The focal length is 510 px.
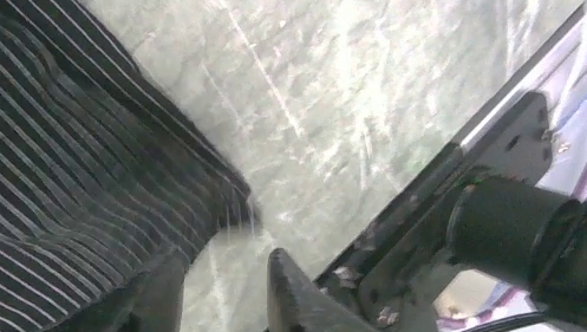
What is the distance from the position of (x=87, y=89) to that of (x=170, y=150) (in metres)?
0.042

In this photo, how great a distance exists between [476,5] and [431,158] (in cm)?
9.3

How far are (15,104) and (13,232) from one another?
4.7 centimetres

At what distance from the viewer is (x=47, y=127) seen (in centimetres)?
17.6

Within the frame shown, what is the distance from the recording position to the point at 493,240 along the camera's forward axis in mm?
306

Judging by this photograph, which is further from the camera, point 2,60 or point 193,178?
point 193,178

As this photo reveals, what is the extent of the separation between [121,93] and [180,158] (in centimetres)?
3.8

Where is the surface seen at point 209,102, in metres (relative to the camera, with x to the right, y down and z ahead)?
(-0.036, -0.027, 0.217)

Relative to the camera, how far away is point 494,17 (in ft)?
1.083

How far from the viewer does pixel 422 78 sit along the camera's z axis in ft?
0.985

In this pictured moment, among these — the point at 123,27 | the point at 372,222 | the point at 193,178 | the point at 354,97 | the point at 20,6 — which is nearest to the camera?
the point at 20,6

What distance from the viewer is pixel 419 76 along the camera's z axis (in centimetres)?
29.9

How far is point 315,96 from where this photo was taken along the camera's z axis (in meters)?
0.253

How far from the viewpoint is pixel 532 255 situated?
0.946 feet

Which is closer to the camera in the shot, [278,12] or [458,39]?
[278,12]

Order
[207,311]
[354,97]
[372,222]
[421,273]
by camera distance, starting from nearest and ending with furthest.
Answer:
[207,311], [354,97], [372,222], [421,273]

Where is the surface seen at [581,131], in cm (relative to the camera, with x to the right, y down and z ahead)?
(23.2, -2.7, 43.6)

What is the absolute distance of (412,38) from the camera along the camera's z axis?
11.32 inches

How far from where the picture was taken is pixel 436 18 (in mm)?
296

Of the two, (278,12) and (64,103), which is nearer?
(64,103)

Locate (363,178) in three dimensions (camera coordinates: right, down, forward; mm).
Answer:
(38, 8, 289)

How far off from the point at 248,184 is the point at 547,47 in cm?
25.6

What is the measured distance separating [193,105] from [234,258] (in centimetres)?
7.8
